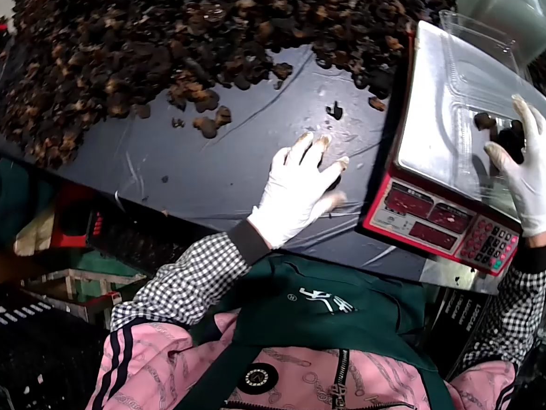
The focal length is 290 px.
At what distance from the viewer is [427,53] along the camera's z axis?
31.8cm

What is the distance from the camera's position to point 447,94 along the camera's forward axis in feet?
1.036

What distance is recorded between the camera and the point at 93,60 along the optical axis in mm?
381

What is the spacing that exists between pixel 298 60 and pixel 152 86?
25.2cm

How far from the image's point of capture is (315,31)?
40.3cm

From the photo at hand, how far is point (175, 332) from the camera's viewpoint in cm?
30.3

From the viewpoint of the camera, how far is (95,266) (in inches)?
51.99

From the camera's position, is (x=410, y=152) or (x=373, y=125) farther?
(x=373, y=125)

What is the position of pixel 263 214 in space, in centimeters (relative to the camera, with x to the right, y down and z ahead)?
(-1.3, 1.3, 39.8)

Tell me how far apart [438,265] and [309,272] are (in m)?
0.232

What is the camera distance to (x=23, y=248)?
0.697m

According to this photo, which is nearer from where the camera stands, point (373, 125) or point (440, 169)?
point (440, 169)

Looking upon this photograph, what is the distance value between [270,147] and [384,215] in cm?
20.0

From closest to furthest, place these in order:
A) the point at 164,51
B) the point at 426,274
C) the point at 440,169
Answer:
the point at 440,169
the point at 164,51
the point at 426,274

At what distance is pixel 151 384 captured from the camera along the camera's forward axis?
0.633ft

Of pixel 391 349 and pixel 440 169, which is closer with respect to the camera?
pixel 391 349

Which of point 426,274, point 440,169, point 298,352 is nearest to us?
point 298,352

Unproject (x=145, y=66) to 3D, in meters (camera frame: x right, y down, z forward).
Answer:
(-0.198, -0.222, 0.386)

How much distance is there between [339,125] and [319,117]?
34mm

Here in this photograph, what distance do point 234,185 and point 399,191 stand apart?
0.247 metres

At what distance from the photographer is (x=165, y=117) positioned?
1.462 feet

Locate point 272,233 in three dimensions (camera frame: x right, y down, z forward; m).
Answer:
(-0.001, 0.038, 0.389)

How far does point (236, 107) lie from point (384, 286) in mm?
384
